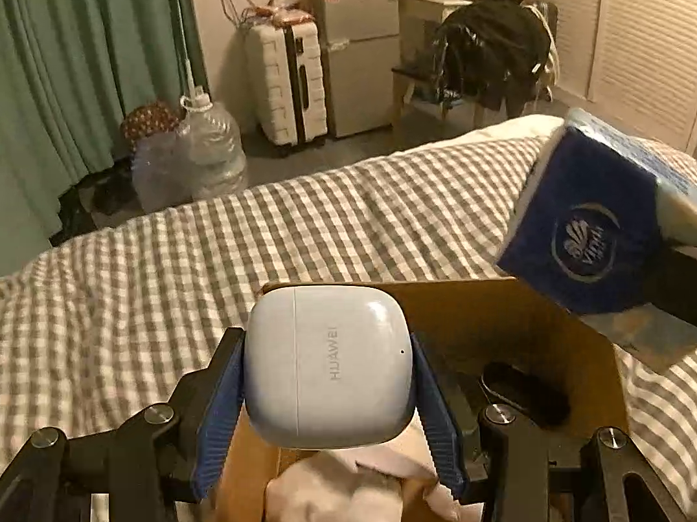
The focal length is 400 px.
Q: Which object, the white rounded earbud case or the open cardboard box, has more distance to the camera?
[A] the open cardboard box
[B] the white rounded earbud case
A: [A]
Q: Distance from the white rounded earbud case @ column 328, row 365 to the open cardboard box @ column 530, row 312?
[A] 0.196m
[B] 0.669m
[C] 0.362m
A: [A]
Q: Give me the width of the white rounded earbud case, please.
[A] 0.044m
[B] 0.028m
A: [A]
